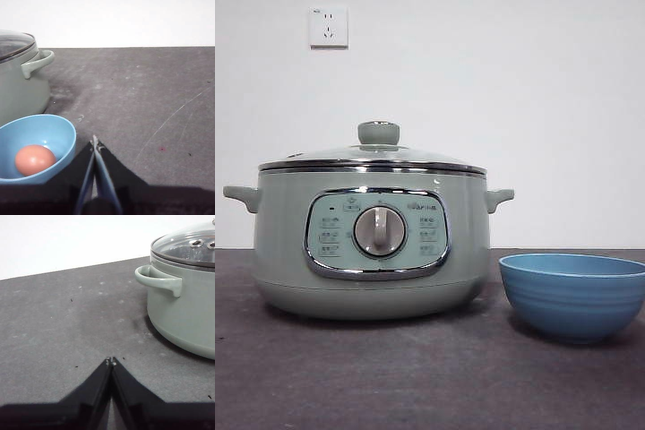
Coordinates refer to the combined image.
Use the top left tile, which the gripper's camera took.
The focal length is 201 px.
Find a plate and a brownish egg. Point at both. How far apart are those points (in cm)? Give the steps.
Plate: at (56, 129), depth: about 30.1 cm
Brownish egg: at (35, 159), depth: about 25.6 cm
Difference in the image plane: about 3.7 cm
Depth difference = 30.1 - 25.6 = 4.5 cm
Total distance = sqrt(difference in the image plane^2 + depth difference^2) = sqrt(3.7^2 + 4.5^2) = 5.8 cm
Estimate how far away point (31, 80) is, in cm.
33.3
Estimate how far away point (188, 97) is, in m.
0.415
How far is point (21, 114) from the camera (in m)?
0.328
